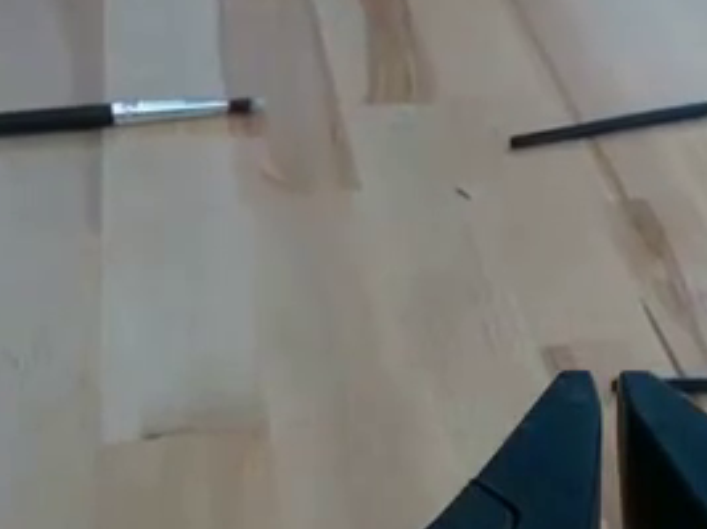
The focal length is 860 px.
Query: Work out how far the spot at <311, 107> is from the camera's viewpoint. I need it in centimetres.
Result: 35.3 centimetres.
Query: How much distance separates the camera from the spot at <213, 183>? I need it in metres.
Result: 0.321 metres.
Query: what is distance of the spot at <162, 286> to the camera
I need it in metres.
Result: 0.288 metres.
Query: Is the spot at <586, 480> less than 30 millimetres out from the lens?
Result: No.
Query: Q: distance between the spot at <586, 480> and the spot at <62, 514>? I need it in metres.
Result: 0.193 metres.
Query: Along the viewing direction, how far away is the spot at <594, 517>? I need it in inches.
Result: 2.7 inches.
